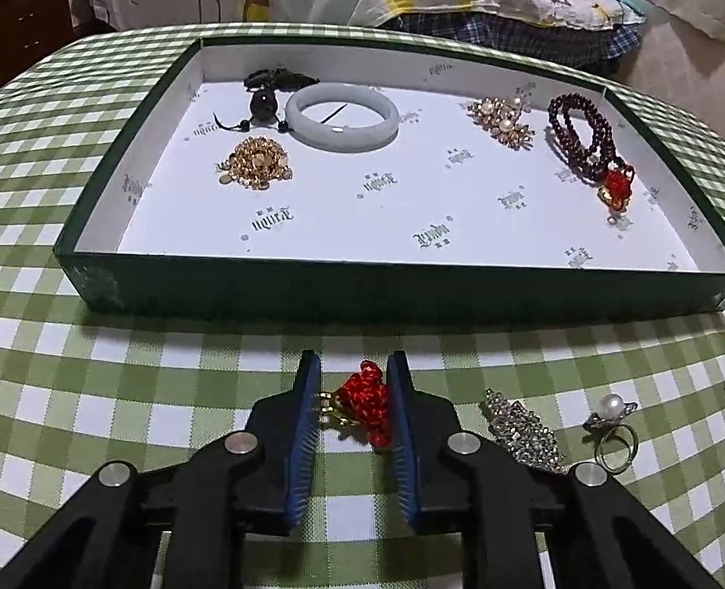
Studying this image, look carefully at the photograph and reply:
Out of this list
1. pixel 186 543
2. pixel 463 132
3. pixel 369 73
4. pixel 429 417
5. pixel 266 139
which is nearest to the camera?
pixel 186 543

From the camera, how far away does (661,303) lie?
0.159 meters

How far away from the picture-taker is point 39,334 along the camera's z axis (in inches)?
5.08

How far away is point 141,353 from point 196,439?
0.129 ft

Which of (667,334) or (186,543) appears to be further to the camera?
(667,334)

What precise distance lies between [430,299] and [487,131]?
0.168 m

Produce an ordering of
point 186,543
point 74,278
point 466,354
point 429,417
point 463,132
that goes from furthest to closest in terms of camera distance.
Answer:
point 463,132
point 466,354
point 74,278
point 429,417
point 186,543

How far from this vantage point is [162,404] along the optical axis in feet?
0.407

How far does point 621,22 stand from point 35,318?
1.657 m

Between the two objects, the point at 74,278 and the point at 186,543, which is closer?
the point at 186,543

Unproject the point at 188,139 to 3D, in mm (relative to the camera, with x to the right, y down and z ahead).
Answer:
(-100, -88, 211)

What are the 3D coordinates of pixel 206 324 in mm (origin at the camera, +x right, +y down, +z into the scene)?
(-57, 11, 145)

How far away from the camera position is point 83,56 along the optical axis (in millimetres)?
332

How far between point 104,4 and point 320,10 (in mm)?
1382

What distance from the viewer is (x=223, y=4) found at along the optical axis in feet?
1.942

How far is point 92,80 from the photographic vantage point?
266mm

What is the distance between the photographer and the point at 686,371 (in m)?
0.154

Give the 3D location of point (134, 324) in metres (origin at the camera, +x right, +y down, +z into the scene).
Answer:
(-0.086, 0.012, 0.140)

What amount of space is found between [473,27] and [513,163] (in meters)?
0.473

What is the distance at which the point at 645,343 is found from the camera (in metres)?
0.162

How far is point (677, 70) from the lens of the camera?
109.9 centimetres

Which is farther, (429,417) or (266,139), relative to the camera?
(266,139)

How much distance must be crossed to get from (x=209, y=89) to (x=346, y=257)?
0.586 feet
